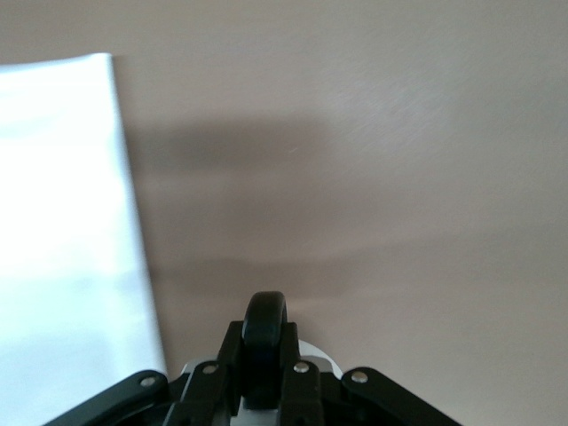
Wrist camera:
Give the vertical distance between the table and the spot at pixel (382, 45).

0 cm

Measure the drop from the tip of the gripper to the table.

7 cm

